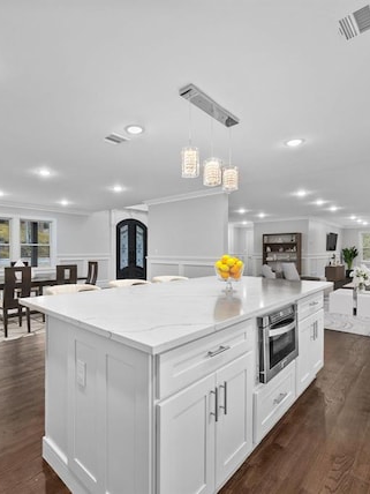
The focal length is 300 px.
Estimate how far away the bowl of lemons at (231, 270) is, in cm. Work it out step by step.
Opposite edges: (229, 254), (229, 291)
Real size ≈ 32.6 cm
Size in the image = 291 − 254 = 37 px
Depth = focal length × real size / size in the image = 300 × 32.6 / 37 = 264.3 cm
